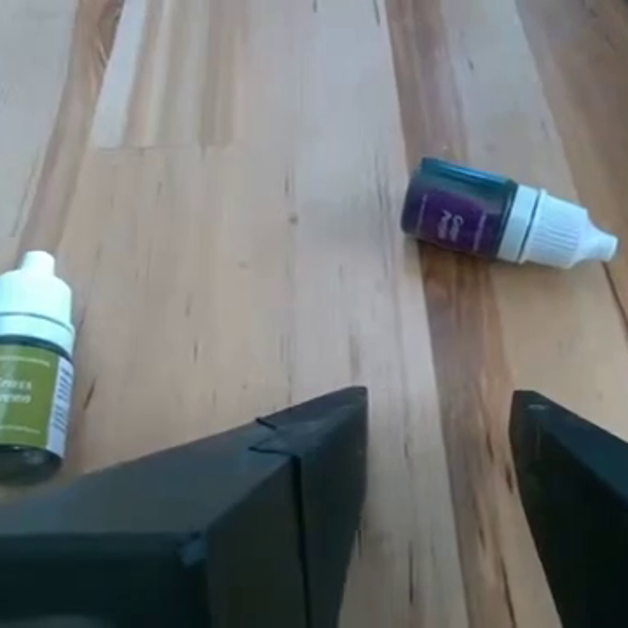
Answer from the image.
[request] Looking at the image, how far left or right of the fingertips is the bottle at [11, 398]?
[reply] left by 3.2 in
